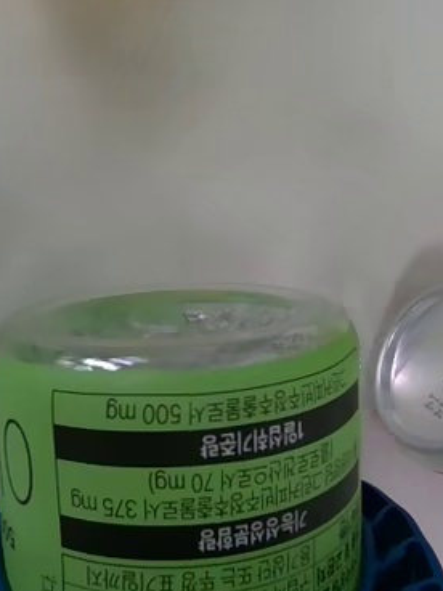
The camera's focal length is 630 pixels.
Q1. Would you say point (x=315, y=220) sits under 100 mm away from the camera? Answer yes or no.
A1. no

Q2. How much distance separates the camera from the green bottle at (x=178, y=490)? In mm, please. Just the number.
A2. 88

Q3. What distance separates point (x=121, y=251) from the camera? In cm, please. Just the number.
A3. 15.4

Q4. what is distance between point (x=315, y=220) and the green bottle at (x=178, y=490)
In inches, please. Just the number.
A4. 4.2

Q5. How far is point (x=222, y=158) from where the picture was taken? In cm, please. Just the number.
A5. 16.4

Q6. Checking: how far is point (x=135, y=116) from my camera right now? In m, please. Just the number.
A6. 0.153

